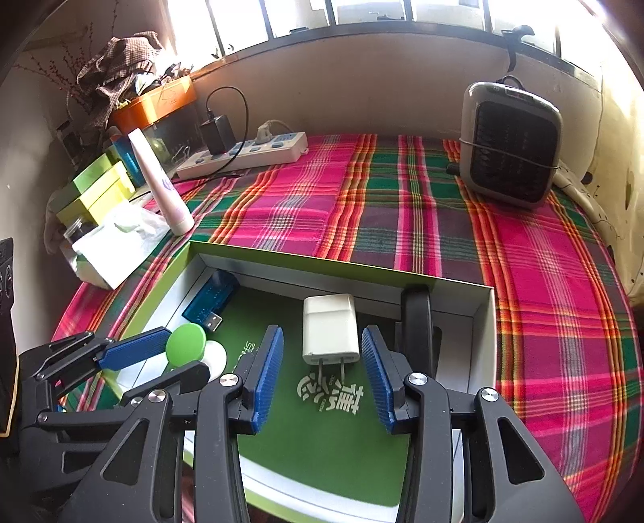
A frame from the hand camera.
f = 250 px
Query: whether the plaid cloth at <362, 209> is farther from the viewer than the white charger at <331, 328>
Write 1 for yes and 0 for no.
Result: 1
Query: Camera distance of the point at <276, 447>? Reply in plain English.
Result: In this image, the depth of the point at <276, 447> is roughly 0.118 m.
Query: If you measured straight from the power strip at <246, 155> to the plaid cloth at <362, 209> with a ruler, what would you get? Reply in plain English.
Result: The distance separating the power strip at <246, 155> and the plaid cloth at <362, 209> is roughly 0.231 m.
